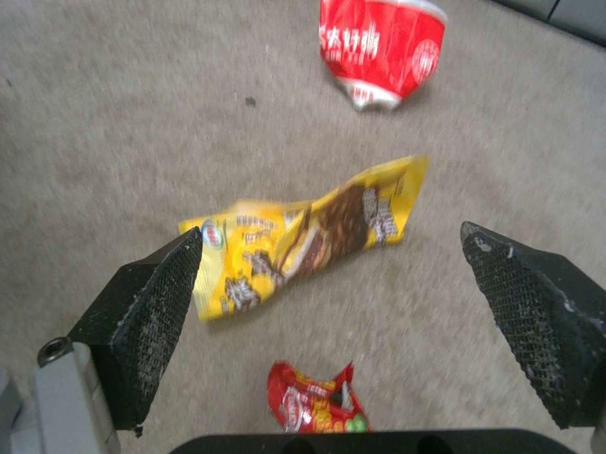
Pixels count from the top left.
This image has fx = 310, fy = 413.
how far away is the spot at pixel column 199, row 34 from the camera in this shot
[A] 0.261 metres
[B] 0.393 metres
[B]
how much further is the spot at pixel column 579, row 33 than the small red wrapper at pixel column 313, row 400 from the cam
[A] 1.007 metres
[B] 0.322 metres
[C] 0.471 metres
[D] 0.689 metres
[C]
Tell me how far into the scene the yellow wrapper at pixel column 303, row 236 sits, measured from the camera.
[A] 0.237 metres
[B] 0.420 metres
[A]
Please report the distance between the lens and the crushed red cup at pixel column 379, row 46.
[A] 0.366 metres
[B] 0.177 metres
[A]
